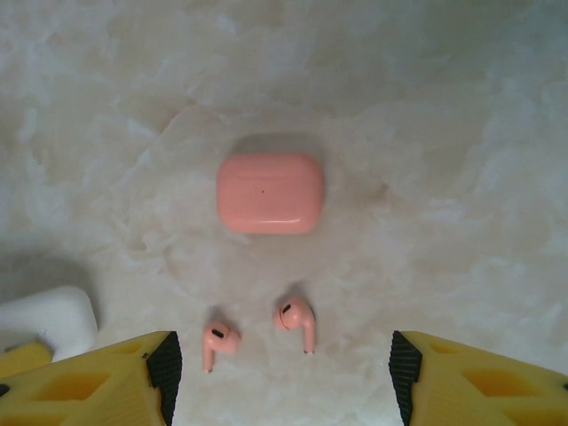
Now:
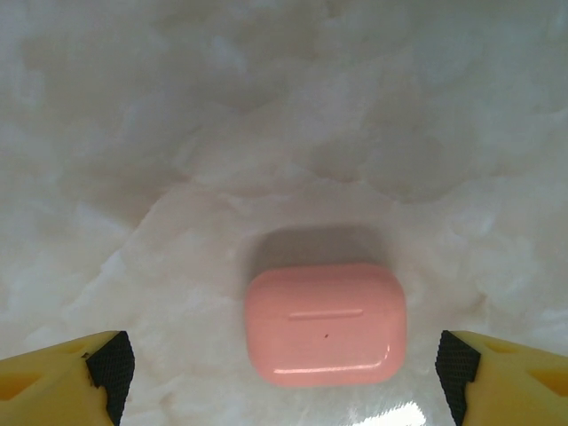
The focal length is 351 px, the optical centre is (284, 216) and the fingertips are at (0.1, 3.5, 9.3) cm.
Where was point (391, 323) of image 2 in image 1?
[308, 187]
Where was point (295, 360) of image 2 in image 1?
[242, 210]
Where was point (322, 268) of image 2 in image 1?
[268, 153]
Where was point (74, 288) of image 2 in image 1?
[120, 172]
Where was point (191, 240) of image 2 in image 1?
[193, 142]
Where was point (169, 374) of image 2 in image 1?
[171, 232]
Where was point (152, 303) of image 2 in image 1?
[165, 183]
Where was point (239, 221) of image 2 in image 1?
[223, 129]
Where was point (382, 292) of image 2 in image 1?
[303, 166]
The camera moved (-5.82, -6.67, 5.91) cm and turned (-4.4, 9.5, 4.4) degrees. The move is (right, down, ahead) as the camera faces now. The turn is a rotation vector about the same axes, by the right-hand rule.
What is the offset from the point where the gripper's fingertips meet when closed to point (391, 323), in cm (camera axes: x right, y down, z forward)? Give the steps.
In image 1: (308, 187)
Lens distortion: small
Corrected for the turn = (308, 187) rotated by (4.4, -9.5, -4.4) degrees = (246, 160)
Disparity in y = 160 − 323 = -163 px
Pixels from centre = 160 − 216 = -56 px
Depth = (focal length × move down − pixels from centre × move ahead) / disparity = (351 × (-6.67) − (-56) × 5.91) / (-163) = (-2341.17 − (-330.96)) / (-163) = -2010.21 / (-163) = 12.3 cm
Right of the camera = (x − centre x) × depth / focal length = (391 − 284) × 12.3 / 351 = 3.7 cm
Down from the camera = (y − centre y) × depth / focal length = (323 − 216) × 12.3 / 351 = 3.7 cm
From the fingertips = (right, down, depth) − fingertips = (3.7, 3.7, 12.3) − (0.1, 3.5, 9.3) = (3.6, 0.2, 3.0) cm
Would the fingertips close on that exact spot? no
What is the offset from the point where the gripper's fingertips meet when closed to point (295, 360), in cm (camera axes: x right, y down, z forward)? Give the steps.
In image 1: (242, 210)
Lens distortion: small
Corrected for the turn = (242, 210) rotated by (4.4, -9.5, -4.4) degrees = (180, 188)
Disparity in y = 188 − 360 = -172 px
Pixels from centre = 188 − 216 = -28 px
Depth = (focal length × move down − pixels from centre × move ahead) / disparity = (351 × (-6.67) − (-28) × 5.91) / (-172) = (-2341.17 − (-165.48)) / (-172) = -2175.69 / (-172) = 12.6 cm
Right of the camera = (x − centre x) × depth / focal length = (295 − 284) × 12.6 / 351 = 0.4 cm
Down from the camera = (y − centre y) × depth / focal length = (360 − 216) × 12.6 / 351 = 5.2 cm
From the fingertips = (right, down, depth) − fingertips = (0.4, 5.2, 12.6) − (0.1, 3.5, 9.3) = (0.3, 1.7, 3.3) cm
Would the fingertips close on that exact spot? no
